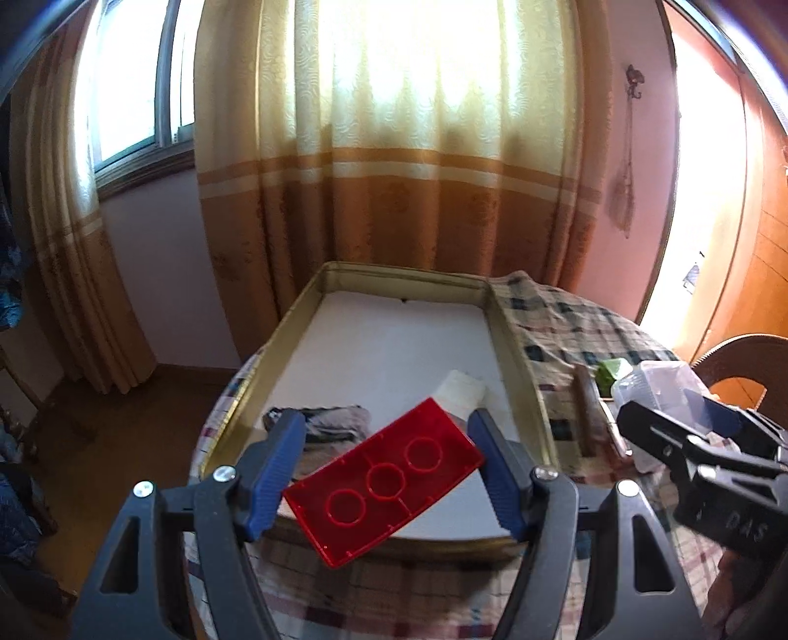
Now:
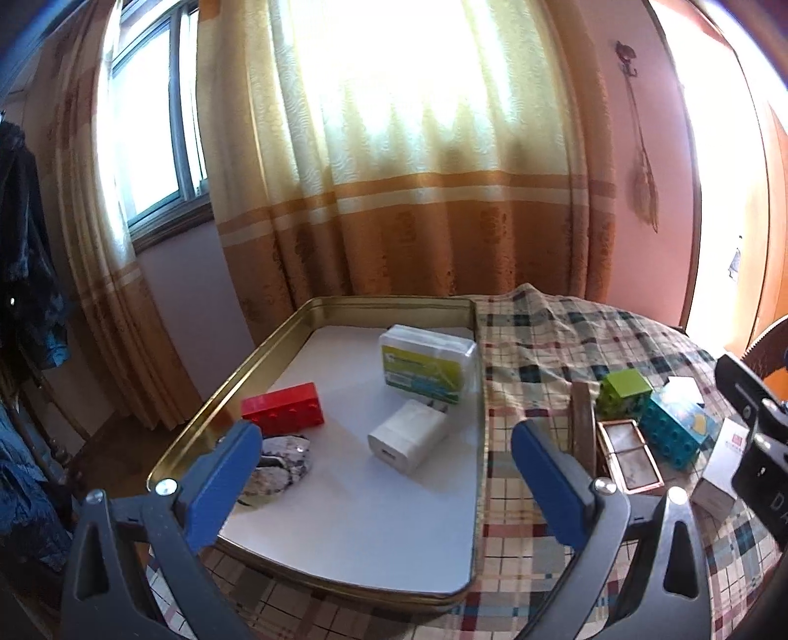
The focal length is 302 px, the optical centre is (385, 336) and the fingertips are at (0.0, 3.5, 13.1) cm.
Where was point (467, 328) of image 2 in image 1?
[476, 306]
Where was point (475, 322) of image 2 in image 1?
[494, 303]
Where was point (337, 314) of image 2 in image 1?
[349, 280]
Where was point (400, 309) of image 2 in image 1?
[412, 281]
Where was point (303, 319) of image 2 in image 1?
[317, 283]
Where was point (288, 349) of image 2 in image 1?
[305, 314]
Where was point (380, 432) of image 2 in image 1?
[438, 399]
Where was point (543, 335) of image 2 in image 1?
[539, 319]
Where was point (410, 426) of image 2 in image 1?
[462, 394]
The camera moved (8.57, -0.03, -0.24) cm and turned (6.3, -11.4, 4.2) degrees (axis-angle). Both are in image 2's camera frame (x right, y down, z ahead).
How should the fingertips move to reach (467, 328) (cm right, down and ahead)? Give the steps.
Match in image 1: (476, 306)
Lens distortion: small
With the camera's turn undone = (476, 306) rotated by (-6.3, 11.4, -4.2) degrees = (544, 329)
Shift in x = 544 - 467 = 77 px
Pixels from centre = 544 - 385 = 159 px
Depth = (focal length * move right - pixels from centre * move ahead) / shift = (302 * 8.57 - 159 * (-0.24)) / 77 = (2588.14 - (-38.16)) / 77 = 2626.3 / 77 = 34.1 cm
Right of the camera ~ 9.5 cm
Down from the camera ~ -1.0 cm
From the fingertips = (right, down, depth) - fingertips = (9.5, -1.0, 34.1) - (0.0, 3.5, 13.1) = (9.5, -4.5, 21.0) cm
Between the fingers? no
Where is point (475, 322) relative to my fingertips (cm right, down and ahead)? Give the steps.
Match in image 1: (494, 303)
Lens distortion: small
With the camera's turn undone = (494, 303) rotated by (-6.3, 11.4, -4.2) degrees = (565, 324)
Shift in x = 565 - 475 = 90 px
Pixels from centre = 565 - 385 = 180 px
Depth = (focal length * move right - pixels from centre * move ahead) / shift = (302 * 8.57 - 180 * (-0.24)) / 90 = (2588.14 - (-43.2)) / 90 = 2631.34 / 90 = 29.2 cm
Right of the camera ~ 9.0 cm
Down from the camera ~ -1.4 cm
From the fingertips = (right, down, depth) - fingertips = (9.0, -1.4, 29.2) - (0.0, 3.5, 13.1) = (9.0, -4.9, 16.1) cm
Between the fingers? no
